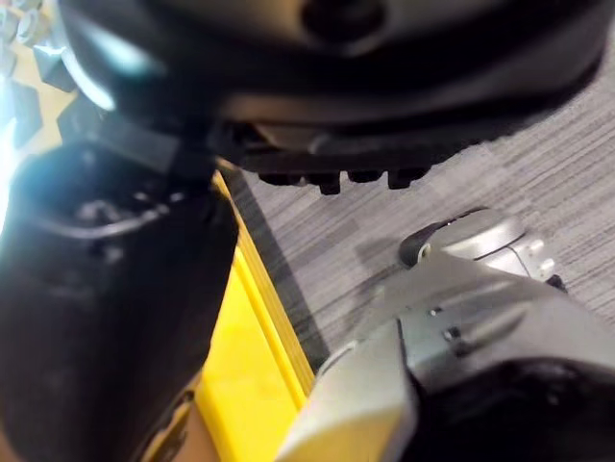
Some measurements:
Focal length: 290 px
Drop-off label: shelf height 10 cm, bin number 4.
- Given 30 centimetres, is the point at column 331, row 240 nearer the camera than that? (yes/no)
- no
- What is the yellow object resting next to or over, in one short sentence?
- The yellow object is next to the grey streaked floor.
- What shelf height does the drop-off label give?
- 10 cm
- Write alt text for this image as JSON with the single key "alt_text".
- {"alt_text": "Close-up view past black and silver robot parts, with a bright yellow edge and a grey streaked surface below."}
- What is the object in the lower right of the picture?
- A silver-grey robot part
